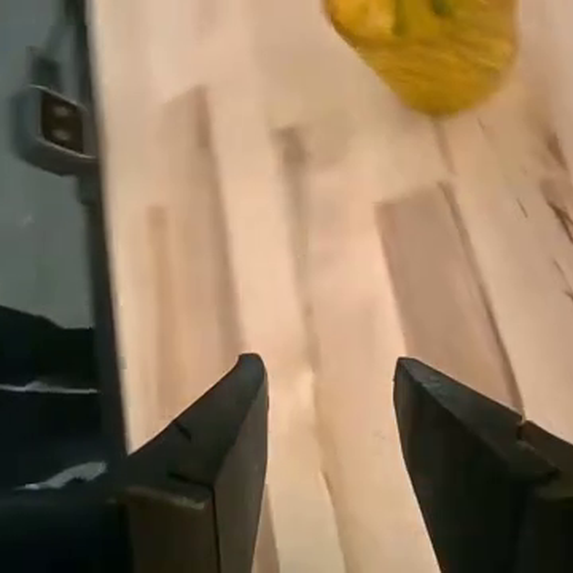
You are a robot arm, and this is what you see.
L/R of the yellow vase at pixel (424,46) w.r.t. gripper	right
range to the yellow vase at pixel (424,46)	20.4 centimetres
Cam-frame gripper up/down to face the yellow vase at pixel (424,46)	up
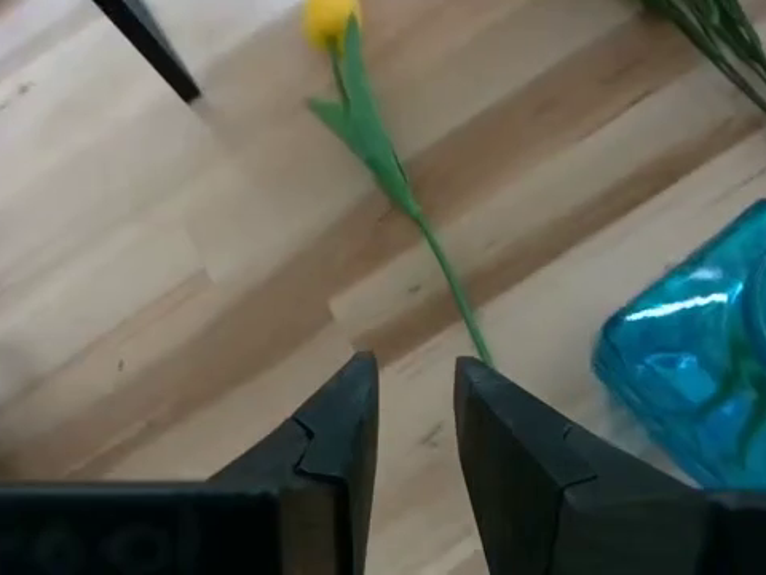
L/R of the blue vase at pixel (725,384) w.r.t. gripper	right
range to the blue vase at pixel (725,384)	12.5 centimetres
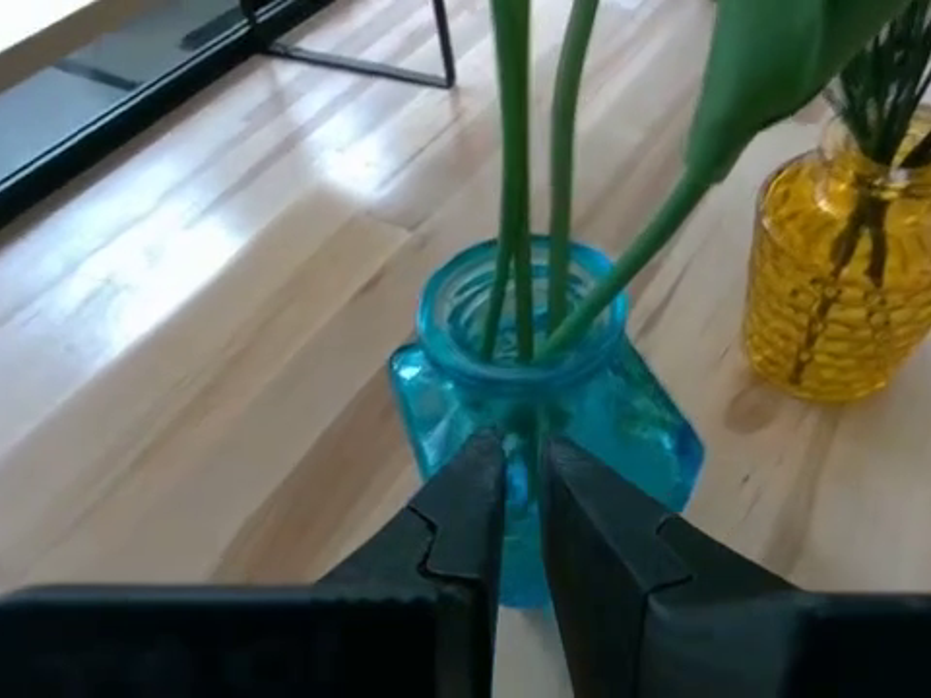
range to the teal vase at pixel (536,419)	13.6 centimetres
